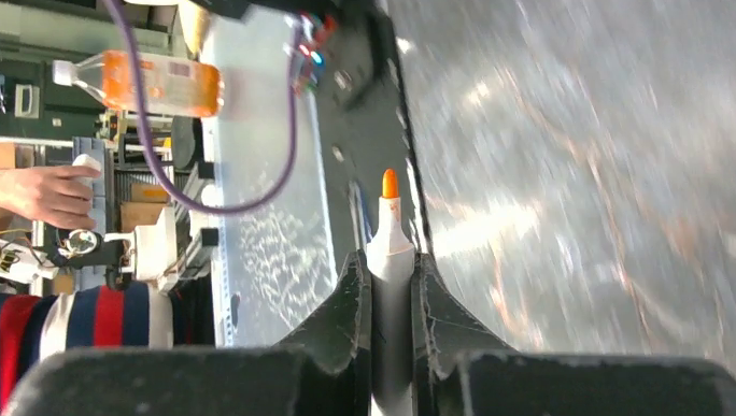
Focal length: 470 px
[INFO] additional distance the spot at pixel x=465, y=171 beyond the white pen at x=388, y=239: 12.4 cm.
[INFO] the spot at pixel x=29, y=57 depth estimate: 397.2 cm.
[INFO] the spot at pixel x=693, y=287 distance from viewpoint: 14.3 cm.
